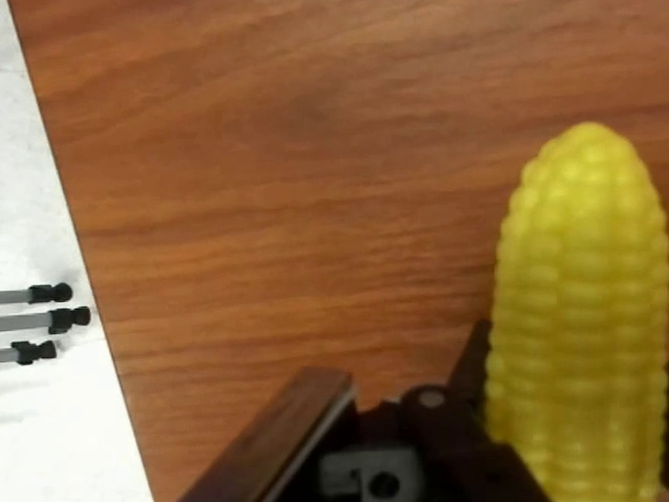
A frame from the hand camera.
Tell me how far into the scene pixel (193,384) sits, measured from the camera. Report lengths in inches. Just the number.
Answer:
8.0
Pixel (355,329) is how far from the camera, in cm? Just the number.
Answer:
18.5
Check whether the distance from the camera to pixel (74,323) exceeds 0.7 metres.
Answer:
Yes
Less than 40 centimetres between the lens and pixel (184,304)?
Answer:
Yes
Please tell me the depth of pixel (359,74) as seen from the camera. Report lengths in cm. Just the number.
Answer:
17.3
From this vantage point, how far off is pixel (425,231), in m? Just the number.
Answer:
0.174
